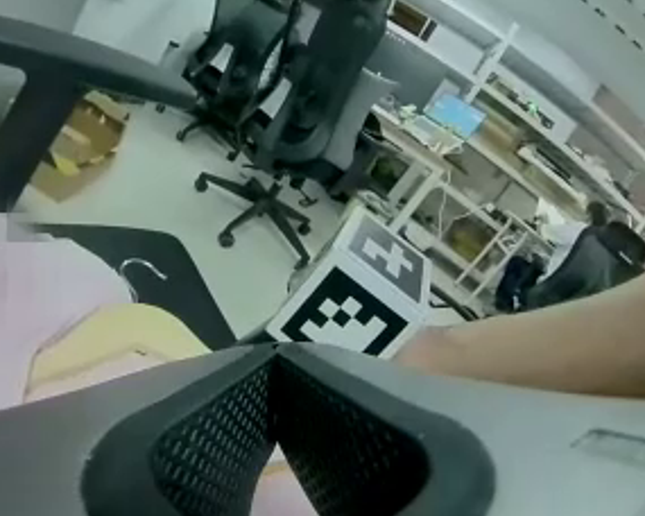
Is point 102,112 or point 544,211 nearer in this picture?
point 102,112

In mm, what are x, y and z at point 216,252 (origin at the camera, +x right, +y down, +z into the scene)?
(-403, -12, 1285)

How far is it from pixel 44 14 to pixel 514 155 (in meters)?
3.136

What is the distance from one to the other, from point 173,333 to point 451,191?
283.8 cm

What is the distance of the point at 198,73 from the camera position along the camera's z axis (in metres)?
1.654

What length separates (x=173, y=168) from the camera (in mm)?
1519

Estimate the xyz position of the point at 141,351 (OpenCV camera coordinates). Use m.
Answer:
(-0.141, 0.082, 0.258)

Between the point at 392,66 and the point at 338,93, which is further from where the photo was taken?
the point at 392,66

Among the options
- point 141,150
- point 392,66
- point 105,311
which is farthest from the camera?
point 392,66

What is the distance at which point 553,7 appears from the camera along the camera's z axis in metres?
2.553

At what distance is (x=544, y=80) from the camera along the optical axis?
2.427m

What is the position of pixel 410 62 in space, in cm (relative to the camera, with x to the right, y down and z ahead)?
(66.7, -132.2, 213.0)

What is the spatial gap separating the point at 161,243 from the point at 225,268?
83.7 cm

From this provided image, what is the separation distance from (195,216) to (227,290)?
1.290 ft

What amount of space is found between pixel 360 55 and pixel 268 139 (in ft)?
1.478

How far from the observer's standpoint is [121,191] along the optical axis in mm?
1172

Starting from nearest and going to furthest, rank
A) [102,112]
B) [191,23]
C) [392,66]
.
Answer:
[102,112] → [191,23] → [392,66]

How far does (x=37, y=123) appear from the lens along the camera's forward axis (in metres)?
0.245

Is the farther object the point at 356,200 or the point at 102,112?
the point at 356,200

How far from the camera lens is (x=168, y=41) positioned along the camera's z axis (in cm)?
169.0

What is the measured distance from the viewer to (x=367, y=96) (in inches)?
45.66

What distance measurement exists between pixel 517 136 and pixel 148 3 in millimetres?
2831

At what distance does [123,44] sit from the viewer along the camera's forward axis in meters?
1.355
